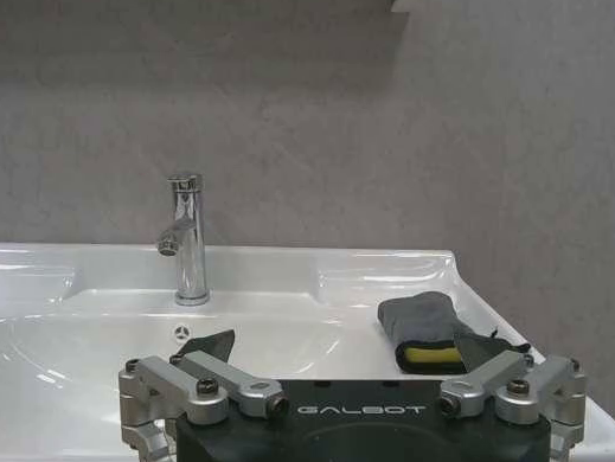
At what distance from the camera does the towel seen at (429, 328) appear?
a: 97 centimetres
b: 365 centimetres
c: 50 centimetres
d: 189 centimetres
c: 50 centimetres
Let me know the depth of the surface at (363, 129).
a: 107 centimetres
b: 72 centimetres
b: 72 centimetres
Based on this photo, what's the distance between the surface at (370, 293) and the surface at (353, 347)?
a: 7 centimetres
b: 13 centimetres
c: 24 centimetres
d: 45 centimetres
b: 13 centimetres
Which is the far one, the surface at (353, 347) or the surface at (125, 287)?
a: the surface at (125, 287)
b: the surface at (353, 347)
a: the surface at (125, 287)
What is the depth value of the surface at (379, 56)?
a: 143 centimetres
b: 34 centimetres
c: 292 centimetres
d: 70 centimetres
d: 70 centimetres
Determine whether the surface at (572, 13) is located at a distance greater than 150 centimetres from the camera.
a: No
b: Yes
a: No
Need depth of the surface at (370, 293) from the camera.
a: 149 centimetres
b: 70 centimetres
b: 70 centimetres
